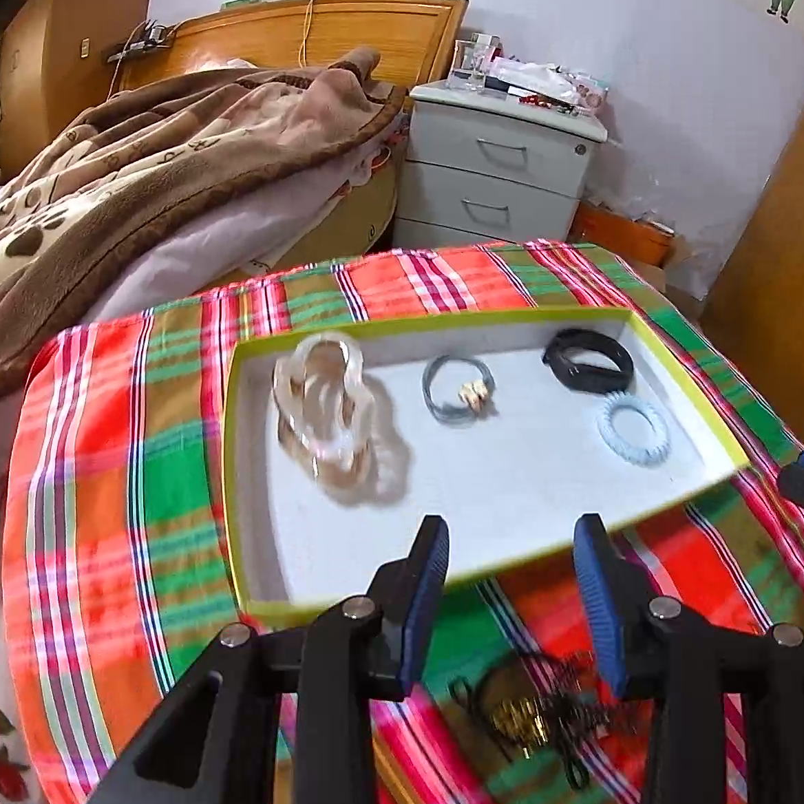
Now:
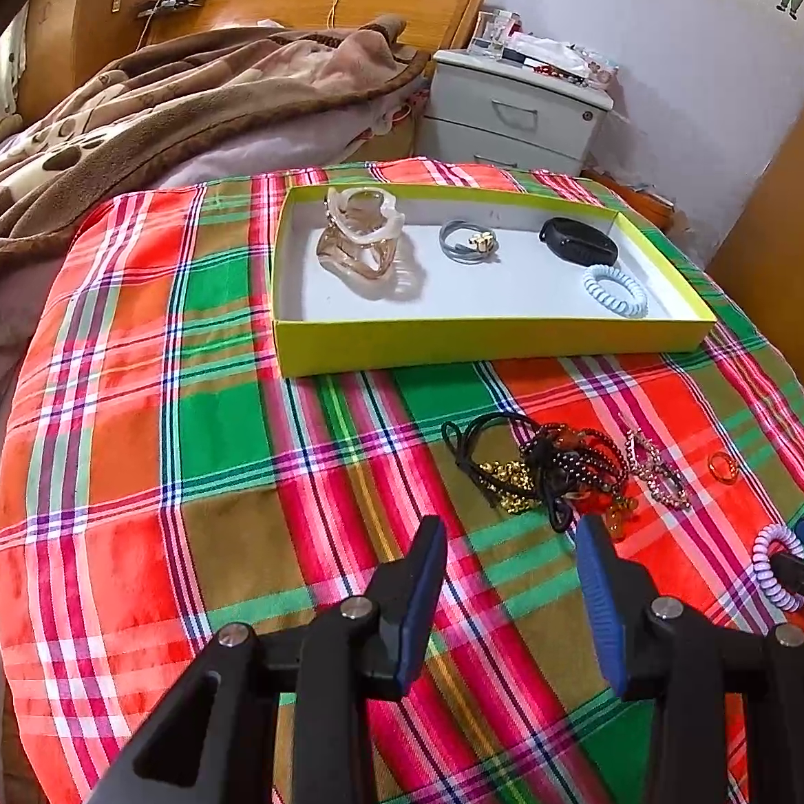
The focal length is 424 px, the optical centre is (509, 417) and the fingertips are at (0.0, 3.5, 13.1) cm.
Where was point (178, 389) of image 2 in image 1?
[163, 637]
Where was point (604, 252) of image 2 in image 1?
[618, 376]
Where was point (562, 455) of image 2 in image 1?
[579, 707]
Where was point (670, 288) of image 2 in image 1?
[694, 413]
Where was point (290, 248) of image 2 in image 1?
[247, 431]
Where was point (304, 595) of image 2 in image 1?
out of view
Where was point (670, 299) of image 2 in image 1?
[694, 428]
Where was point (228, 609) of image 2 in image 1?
out of view
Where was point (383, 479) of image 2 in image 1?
[396, 743]
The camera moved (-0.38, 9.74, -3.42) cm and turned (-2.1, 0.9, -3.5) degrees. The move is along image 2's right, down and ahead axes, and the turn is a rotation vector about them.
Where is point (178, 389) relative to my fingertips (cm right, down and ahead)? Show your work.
Match in image 1: (163, 637)
Lens distortion: too large to triangulate
Depth ≈ 15.7 cm
Right of the camera ≈ -15.8 cm
Down from the camera ≈ -1.3 cm
Offset = (right, down, depth) - fingertips = (-15.8, -1.3, 15.7) - (0.0, 3.5, 13.1) = (-15.8, -4.8, 2.6) cm
Between the fingers? no
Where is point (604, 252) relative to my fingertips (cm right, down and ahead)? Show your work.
Match in image 1: (618, 376)
Lens distortion: too large to triangulate
Depth ≈ 31.5 cm
Right of the camera ≈ 7.6 cm
Down from the camera ≈ -13.2 cm
Offset = (right, down, depth) - fingertips = (7.6, -13.2, 31.5) - (0.0, 3.5, 13.1) = (7.6, -16.7, 18.4) cm
Between the fingers? no
